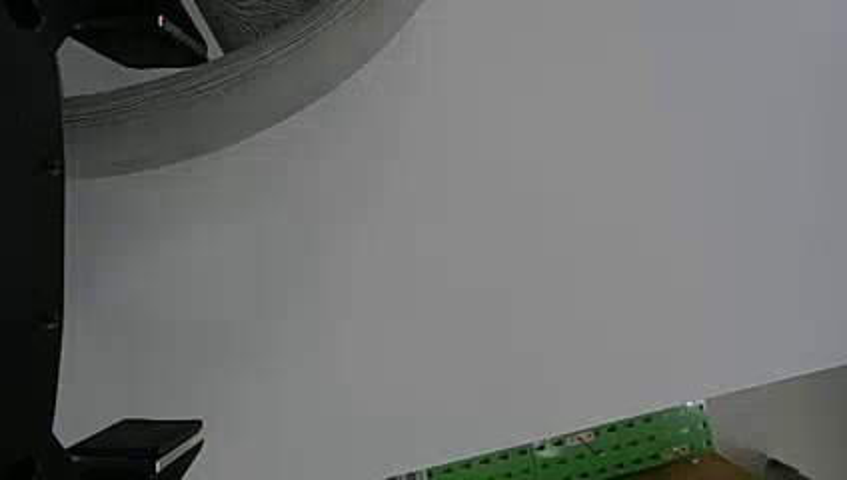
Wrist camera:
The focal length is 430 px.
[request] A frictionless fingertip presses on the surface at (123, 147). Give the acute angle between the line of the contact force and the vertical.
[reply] ~62°.
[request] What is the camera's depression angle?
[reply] ~86°.
